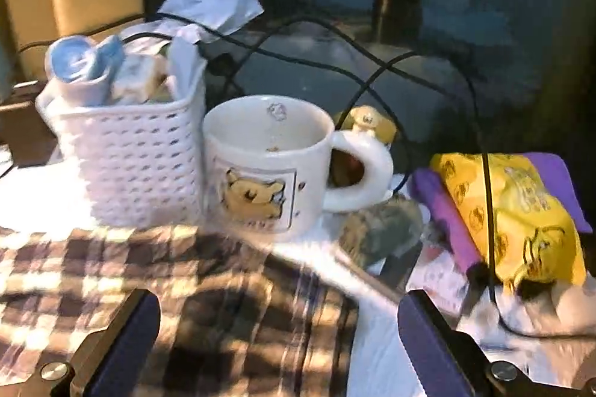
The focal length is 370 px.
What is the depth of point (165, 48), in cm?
23.3
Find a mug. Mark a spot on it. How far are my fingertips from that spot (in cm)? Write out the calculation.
Where the fingertips would meet: pixel (282, 299), depth ≈ 12.9 cm
Mug: pixel (250, 189), depth ≈ 25.0 cm
Forward = object depth − fingertip depth = 25.0 − 12.9 = 12.1 cm
Right of the fingertips ≈ -2.1 cm
Down from the fingertips ≈ -4.2 cm
Distance = √(forward² + right² + down²) = √(12.1² + (-2.1)² + (-4.2)²) = 13.0 cm
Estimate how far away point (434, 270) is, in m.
0.249
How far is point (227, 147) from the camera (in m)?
0.239
